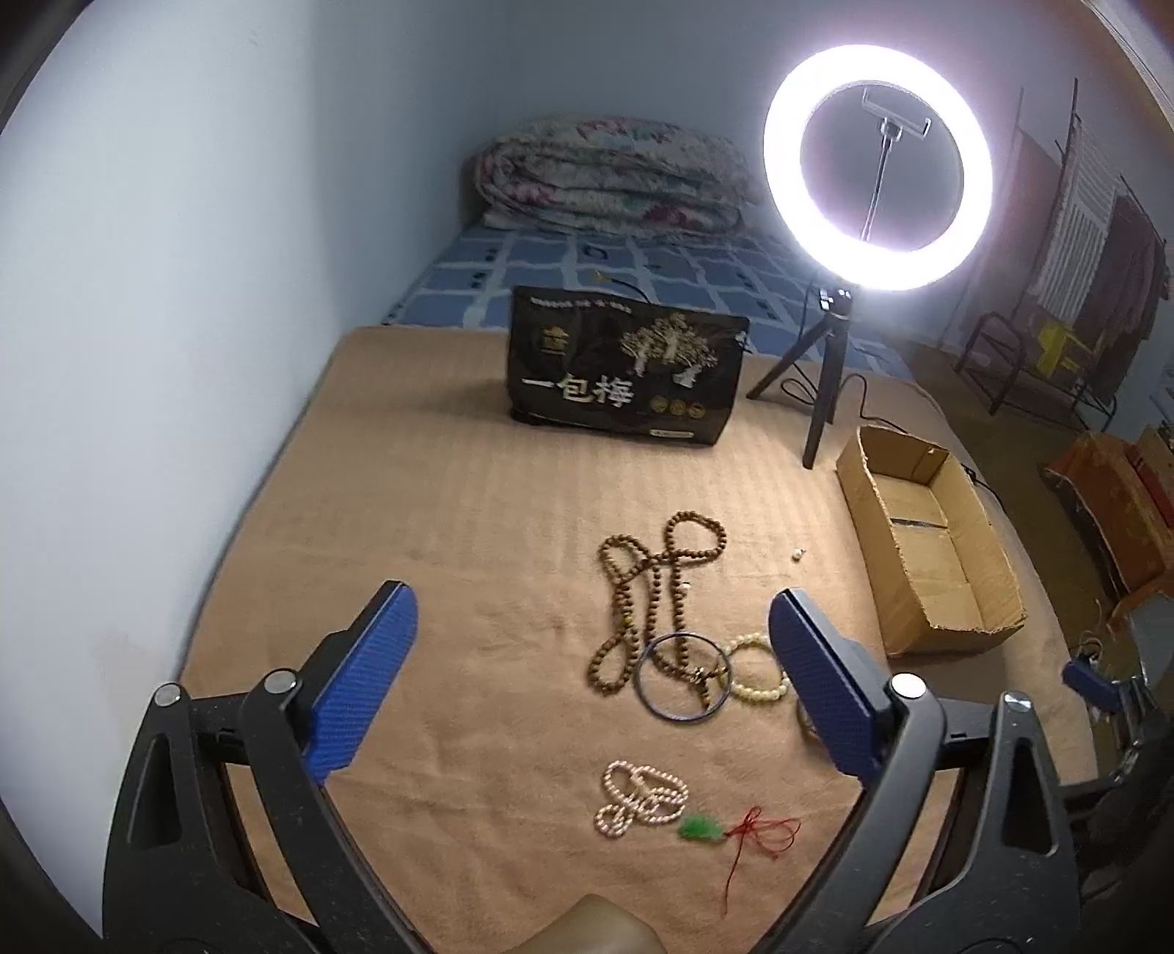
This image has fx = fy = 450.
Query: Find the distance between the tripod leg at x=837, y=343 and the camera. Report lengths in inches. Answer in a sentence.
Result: The tripod leg at x=837, y=343 has a depth from the camera of 17.2 inches.
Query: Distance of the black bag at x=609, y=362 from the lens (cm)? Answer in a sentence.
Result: The camera sees the black bag at x=609, y=362 at a depth of 44.2 centimetres.
